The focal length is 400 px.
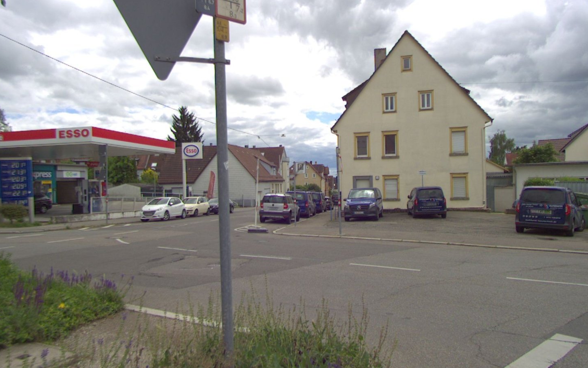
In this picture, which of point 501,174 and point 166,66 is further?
point 501,174

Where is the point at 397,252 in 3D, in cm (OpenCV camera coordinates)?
(266, 171, 1058)

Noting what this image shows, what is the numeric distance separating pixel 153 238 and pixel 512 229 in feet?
44.0

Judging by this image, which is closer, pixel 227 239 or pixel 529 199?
pixel 227 239

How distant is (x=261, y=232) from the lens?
16.2m

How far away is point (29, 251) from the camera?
1019 centimetres

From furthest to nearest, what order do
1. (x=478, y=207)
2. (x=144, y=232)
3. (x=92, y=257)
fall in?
(x=478, y=207) > (x=144, y=232) > (x=92, y=257)

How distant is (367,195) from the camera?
2325cm

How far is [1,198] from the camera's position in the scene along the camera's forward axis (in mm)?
19925

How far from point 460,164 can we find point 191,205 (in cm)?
1922

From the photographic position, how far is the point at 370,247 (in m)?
11.5

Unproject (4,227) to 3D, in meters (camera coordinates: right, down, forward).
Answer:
(-13.31, 1.92, 17.86)

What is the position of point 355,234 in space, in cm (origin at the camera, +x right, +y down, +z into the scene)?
(220, 177, 1483)

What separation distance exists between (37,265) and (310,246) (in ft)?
22.1

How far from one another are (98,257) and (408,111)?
2454cm

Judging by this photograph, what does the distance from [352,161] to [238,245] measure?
771 inches

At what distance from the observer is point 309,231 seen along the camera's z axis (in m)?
15.9

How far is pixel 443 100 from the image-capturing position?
28.9m

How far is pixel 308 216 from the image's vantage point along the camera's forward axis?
27.0m

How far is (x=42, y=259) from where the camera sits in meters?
9.13

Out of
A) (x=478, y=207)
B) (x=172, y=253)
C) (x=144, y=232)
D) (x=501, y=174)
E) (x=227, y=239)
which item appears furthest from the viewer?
(x=501, y=174)

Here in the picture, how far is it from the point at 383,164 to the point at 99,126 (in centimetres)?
1954
